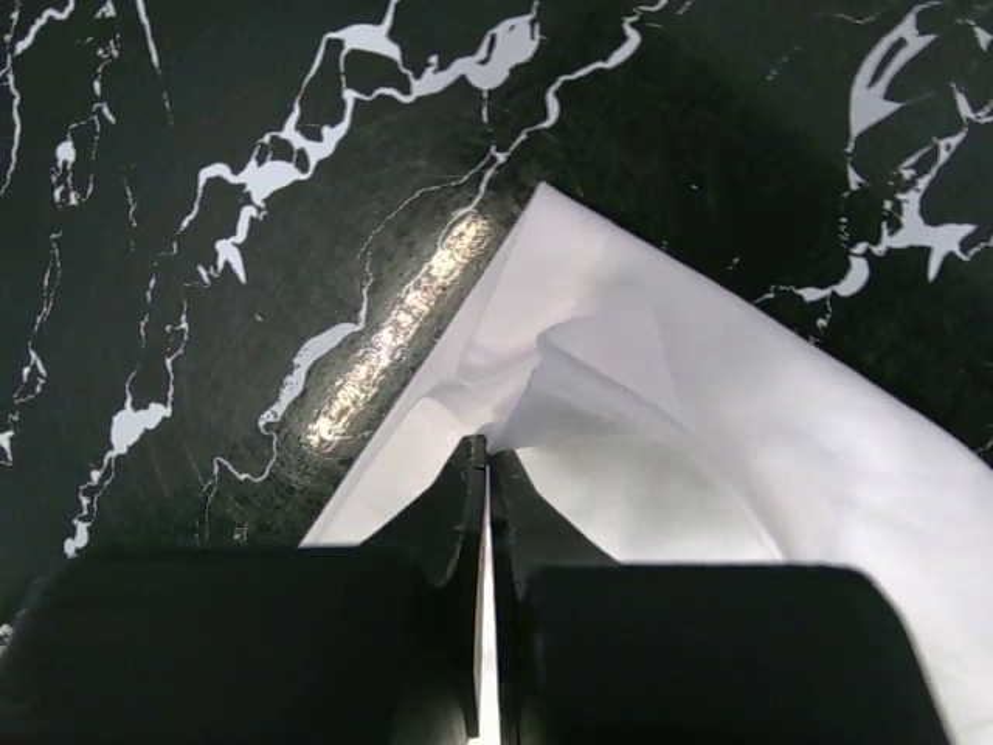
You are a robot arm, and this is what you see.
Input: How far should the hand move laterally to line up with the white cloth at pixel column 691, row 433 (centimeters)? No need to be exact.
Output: right: 5
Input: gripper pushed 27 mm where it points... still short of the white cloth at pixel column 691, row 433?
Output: Nope
